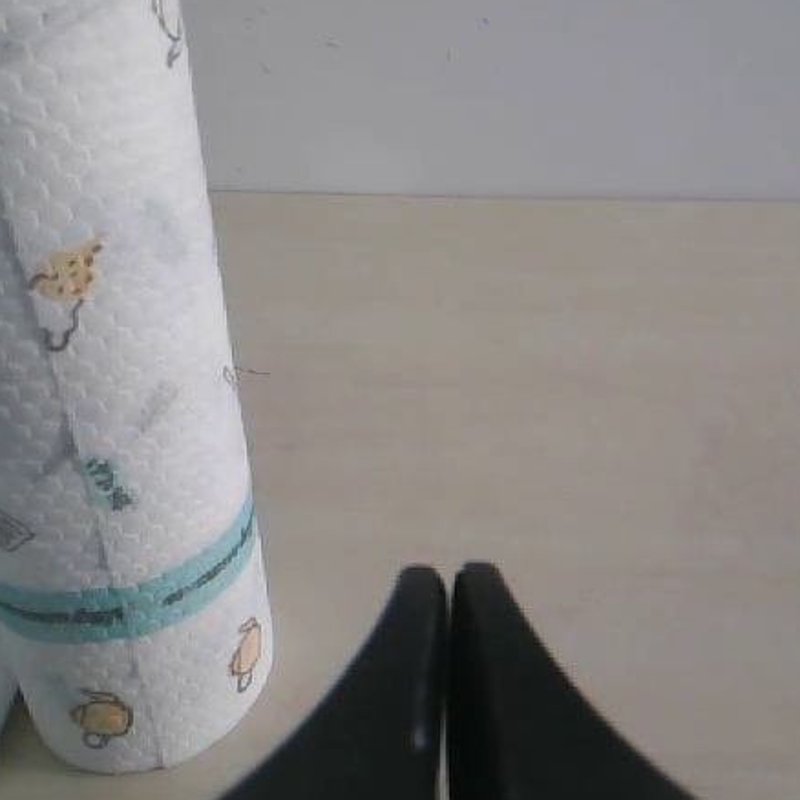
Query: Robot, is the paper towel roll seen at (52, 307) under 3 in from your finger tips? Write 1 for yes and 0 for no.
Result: 0
